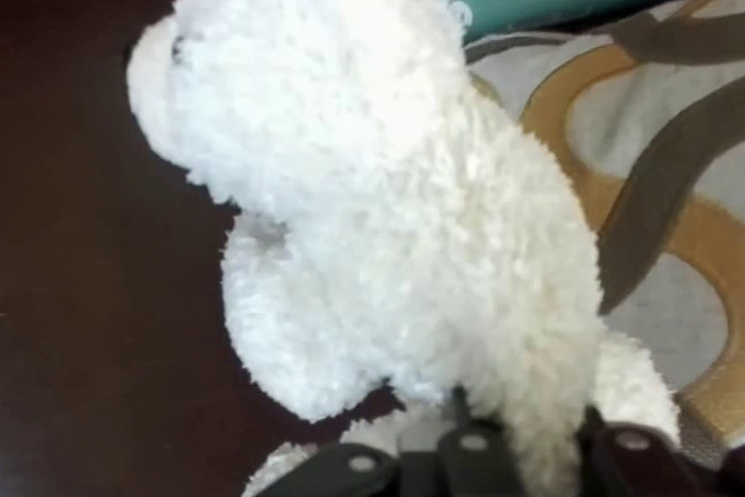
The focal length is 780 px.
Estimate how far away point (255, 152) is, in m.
0.152
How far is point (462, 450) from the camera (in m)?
0.125
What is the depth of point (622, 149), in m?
0.278
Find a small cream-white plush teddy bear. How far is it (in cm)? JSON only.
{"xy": [412, 275], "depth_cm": 15.1}
